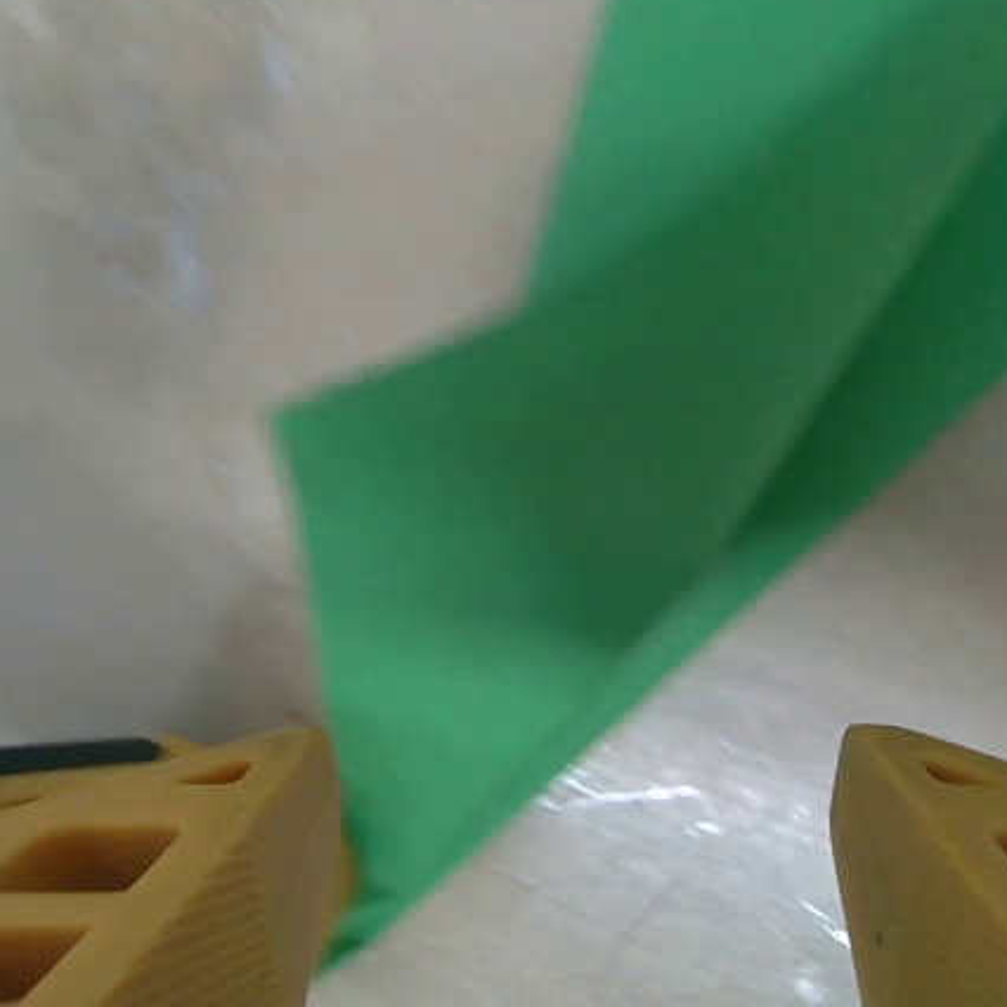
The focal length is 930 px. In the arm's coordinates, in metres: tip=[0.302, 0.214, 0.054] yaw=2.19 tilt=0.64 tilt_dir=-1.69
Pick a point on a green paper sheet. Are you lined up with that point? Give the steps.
Green paper sheet: pixel (835, 202)
Where the gripper would land if it went straight down: (735, 660)
Error right in the image ≈ 0.015 m
Error up in the image ≈ 0.062 m
Image right, in the arm's axes = (cos(yaw), sin(yaw)) = (cos(2.19), sin(2.19)) = (-0.580, 0.814)
Image up, in the arm's axes = (-sin(yaw), cos(yaw)) = (-0.814, -0.580)
Move = error right · image right + error up · image up = 0.015 · (-0.580, 0.814) + 0.062 · (-0.814, -0.580) = (-0.059, -0.024) m
Goal = tip + move = (0.302, 0.214) + (-0.059, -0.024) = (0.243, 0.190) m
Length of the move = √((-0.059)² + (-0.024)²) = 0.064 m
Lined up (within 0.02 m)? 0.064 ≥ 0.02, so no
